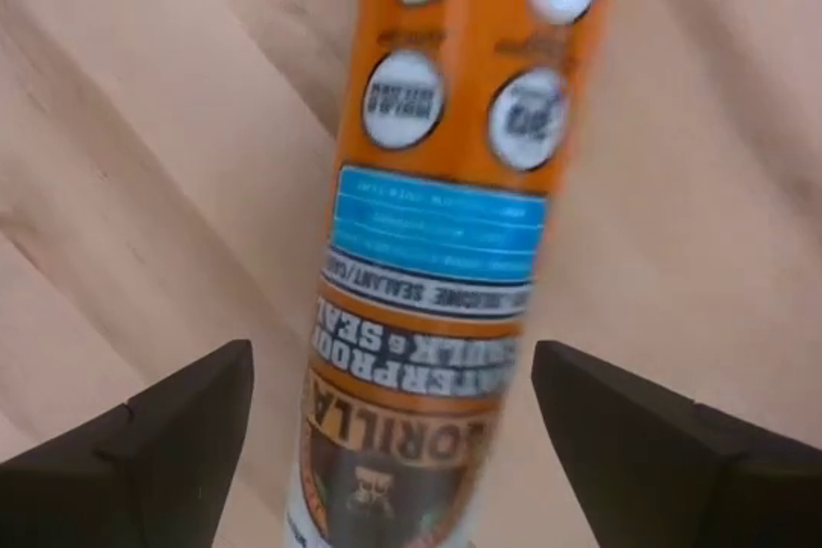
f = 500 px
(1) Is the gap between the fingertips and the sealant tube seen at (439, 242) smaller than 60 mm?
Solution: Yes
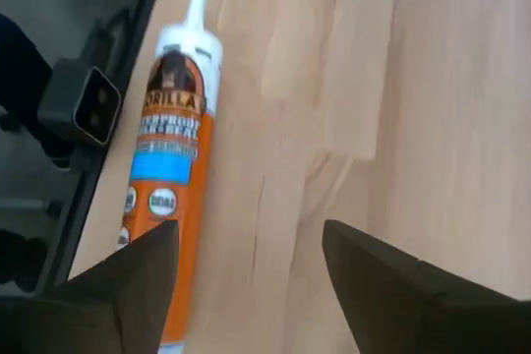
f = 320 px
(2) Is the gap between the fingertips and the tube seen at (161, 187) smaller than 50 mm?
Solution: No
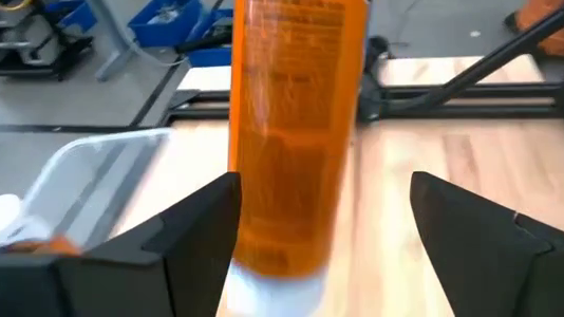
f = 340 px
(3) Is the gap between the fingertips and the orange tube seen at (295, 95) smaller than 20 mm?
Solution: No
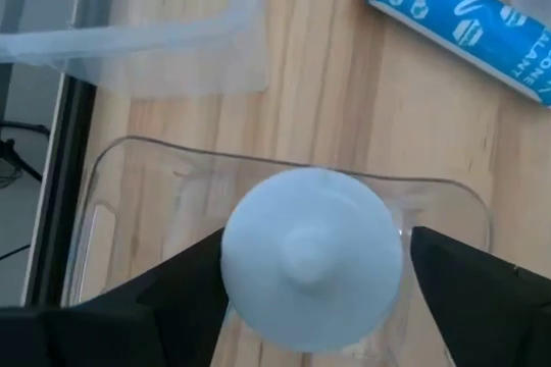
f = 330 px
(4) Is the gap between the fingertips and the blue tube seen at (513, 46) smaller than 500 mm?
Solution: Yes
